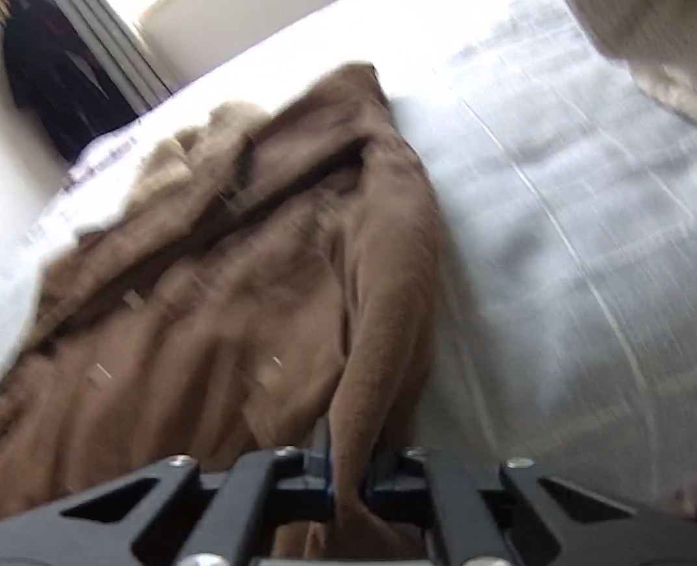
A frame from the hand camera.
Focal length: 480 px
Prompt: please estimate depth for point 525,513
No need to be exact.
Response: 7 cm

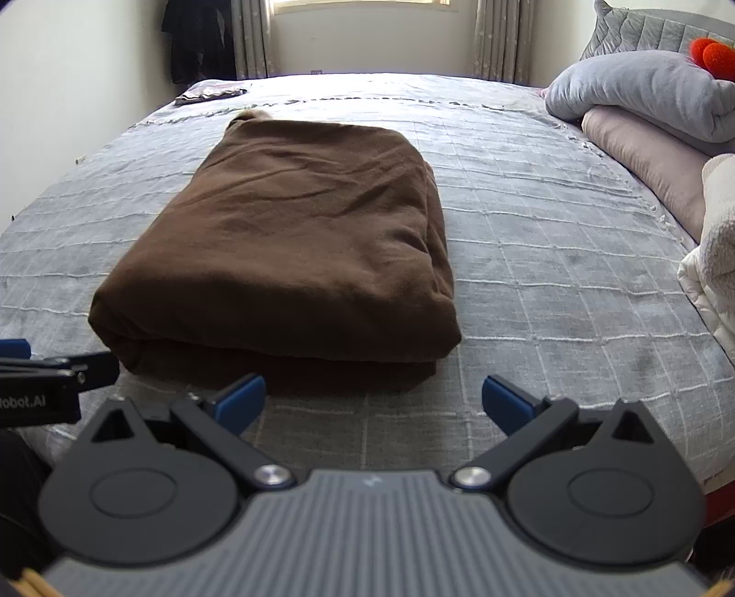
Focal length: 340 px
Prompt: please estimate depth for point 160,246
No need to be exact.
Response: 21 cm

